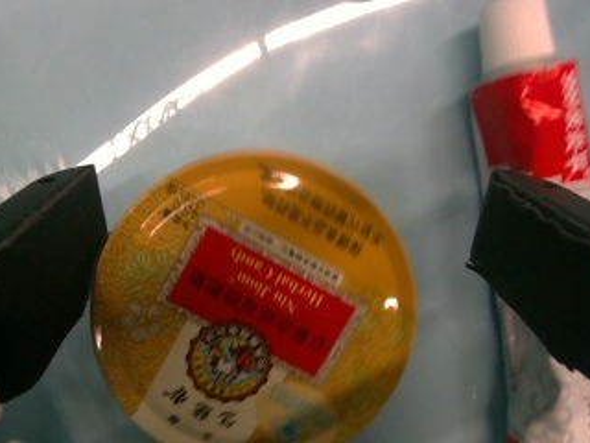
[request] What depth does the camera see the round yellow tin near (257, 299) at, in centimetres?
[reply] 8.1 cm
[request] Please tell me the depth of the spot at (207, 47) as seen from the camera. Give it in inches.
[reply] 4.0 in
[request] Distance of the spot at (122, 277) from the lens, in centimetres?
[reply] 7.4 cm
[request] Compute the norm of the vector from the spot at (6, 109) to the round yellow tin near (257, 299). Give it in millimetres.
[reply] 82 mm
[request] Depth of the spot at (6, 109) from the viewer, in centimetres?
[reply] 9.7 cm
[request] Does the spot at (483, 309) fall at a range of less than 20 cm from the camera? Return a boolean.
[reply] True
